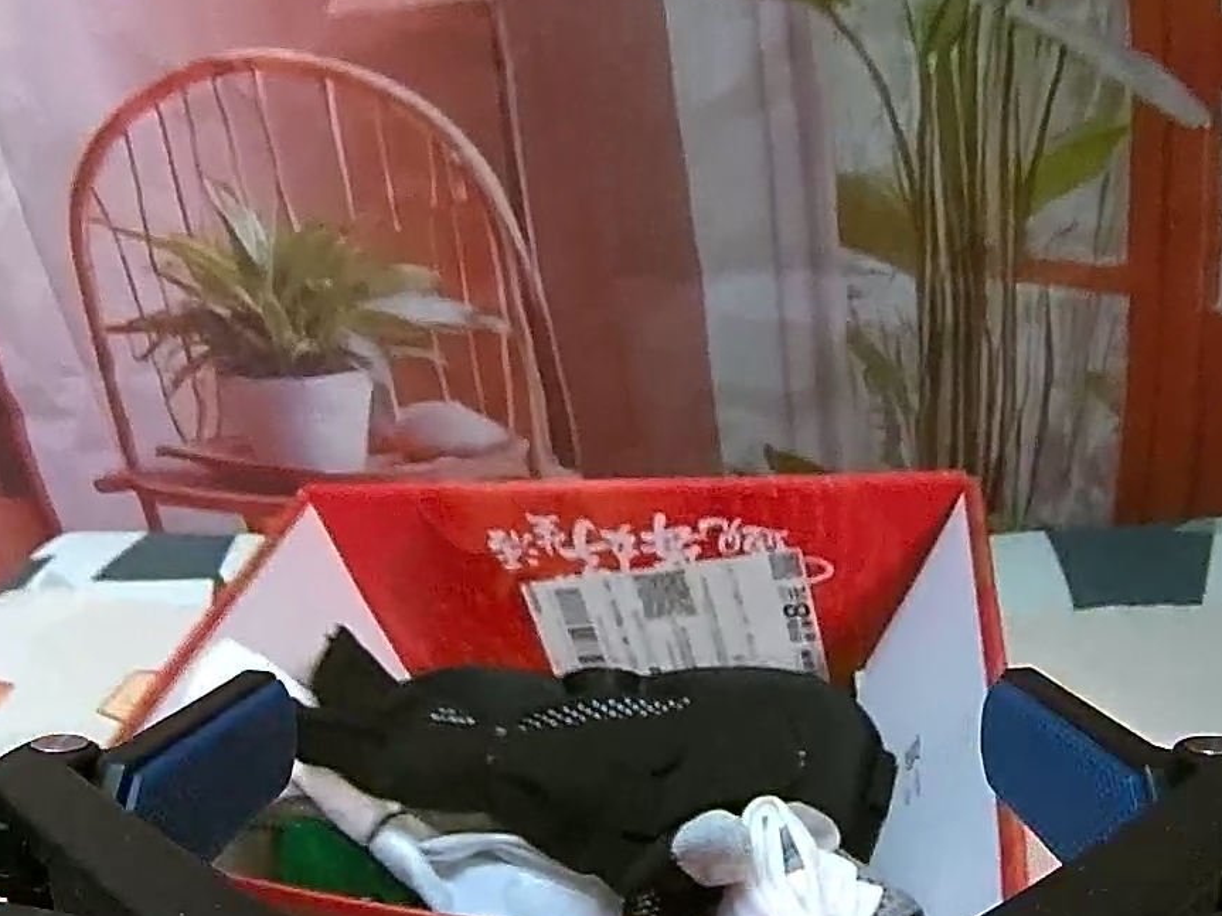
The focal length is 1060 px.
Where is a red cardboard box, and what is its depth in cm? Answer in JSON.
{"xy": [424, 567], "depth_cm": 51.0}
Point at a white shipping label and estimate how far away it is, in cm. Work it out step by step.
Pixel: (724, 612)
Endpoints: (541, 641), (812, 611)
Size in pixels = sqrt((812 - 541)^2 + (641 - 611)^2) = 273 px
True size ≈ 13.4 cm
Depth = focal length * true size / size in pixels = 1060 * 13.4 / 273 = 52.0 cm
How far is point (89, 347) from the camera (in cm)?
86.2
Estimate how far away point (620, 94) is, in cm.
67.0
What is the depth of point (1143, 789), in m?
0.09
